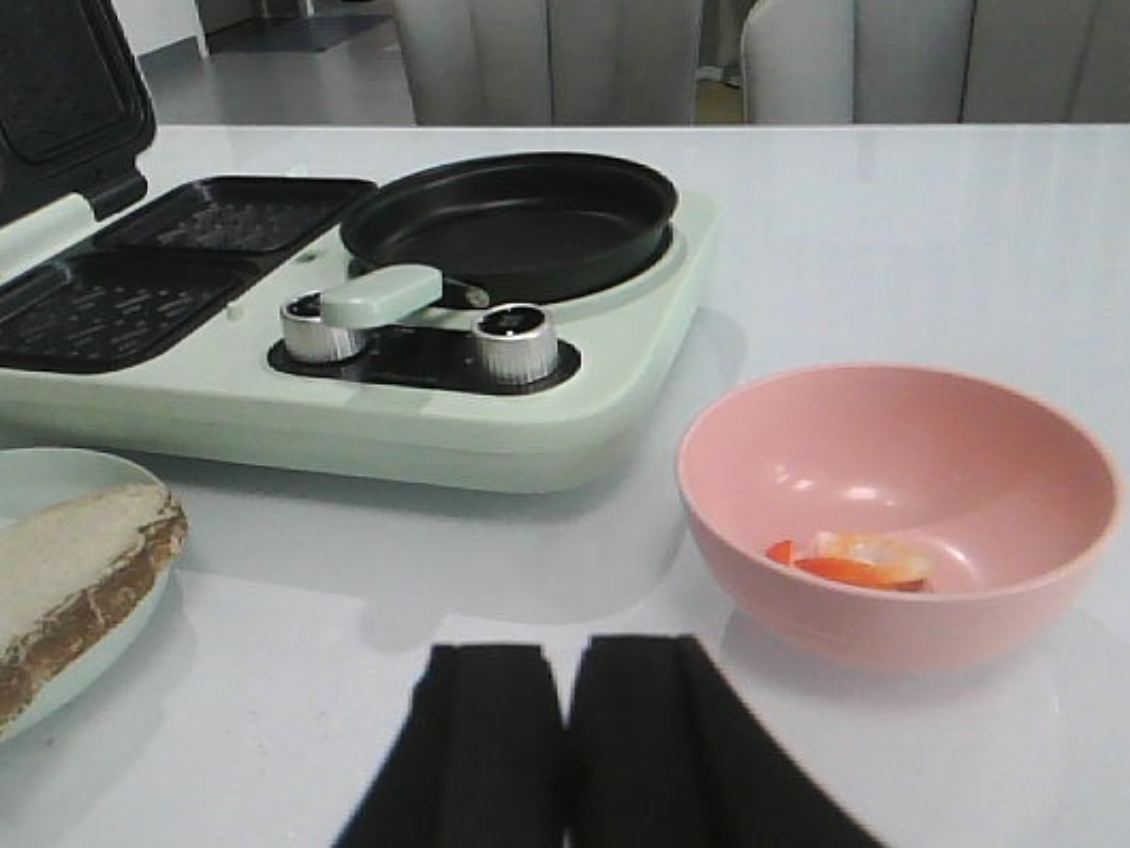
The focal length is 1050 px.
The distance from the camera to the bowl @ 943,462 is 38.0 centimetres.
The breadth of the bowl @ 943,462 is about 12.1 centimetres.
